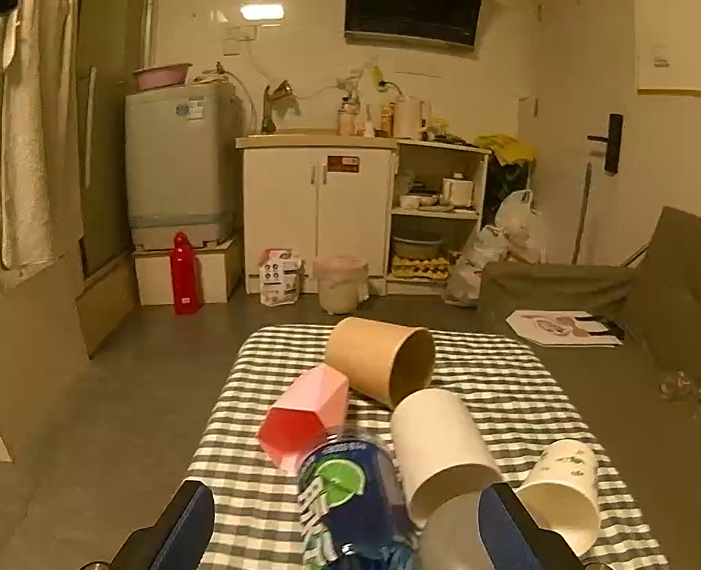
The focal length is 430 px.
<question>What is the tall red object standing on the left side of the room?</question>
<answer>It is a red bottle.</answer>
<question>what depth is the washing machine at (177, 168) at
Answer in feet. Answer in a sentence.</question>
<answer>The washing machine at (177, 168) sits about 6 feet away.</answer>
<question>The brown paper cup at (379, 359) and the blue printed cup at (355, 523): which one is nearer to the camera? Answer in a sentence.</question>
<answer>Pretty sure it's the blue printed cup.</answer>
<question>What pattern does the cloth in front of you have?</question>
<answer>It has a dark and white checked pattern.</answer>
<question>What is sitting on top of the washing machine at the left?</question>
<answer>A pink basin is sitting on top of it.</answer>
